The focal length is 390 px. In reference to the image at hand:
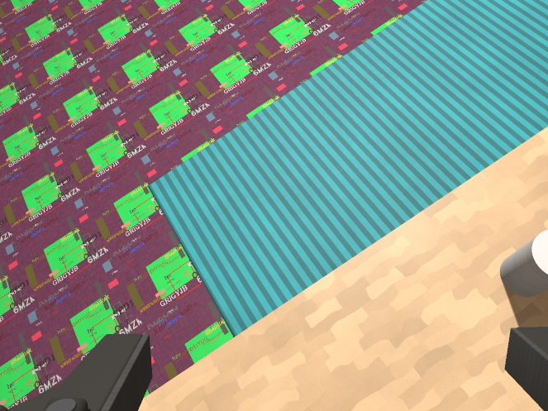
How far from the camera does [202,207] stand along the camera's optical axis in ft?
1.228

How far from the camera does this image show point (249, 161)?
0.384 metres

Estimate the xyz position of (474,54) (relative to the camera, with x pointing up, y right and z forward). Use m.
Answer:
(0.150, 0.199, 0.381)

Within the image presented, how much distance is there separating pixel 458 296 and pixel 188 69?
1.273 m

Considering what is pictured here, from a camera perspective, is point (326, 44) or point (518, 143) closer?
point (518, 143)

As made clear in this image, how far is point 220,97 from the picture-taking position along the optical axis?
1287 mm

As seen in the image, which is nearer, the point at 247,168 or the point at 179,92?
the point at 247,168

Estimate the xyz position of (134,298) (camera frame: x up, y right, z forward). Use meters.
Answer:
(-0.253, -0.382, 1.074)

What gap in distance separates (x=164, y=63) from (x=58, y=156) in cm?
48.3

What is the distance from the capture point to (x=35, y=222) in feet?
4.053

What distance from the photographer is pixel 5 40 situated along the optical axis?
1.616 metres

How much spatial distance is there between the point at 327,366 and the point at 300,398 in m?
0.031

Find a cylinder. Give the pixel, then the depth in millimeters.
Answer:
(543, 263), 241 millimeters

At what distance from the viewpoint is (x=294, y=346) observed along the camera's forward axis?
309 mm

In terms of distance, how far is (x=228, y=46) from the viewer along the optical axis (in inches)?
53.82

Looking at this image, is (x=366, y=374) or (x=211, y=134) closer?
(x=366, y=374)

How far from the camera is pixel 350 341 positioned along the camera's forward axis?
30.3 cm

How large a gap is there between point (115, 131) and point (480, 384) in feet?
4.267
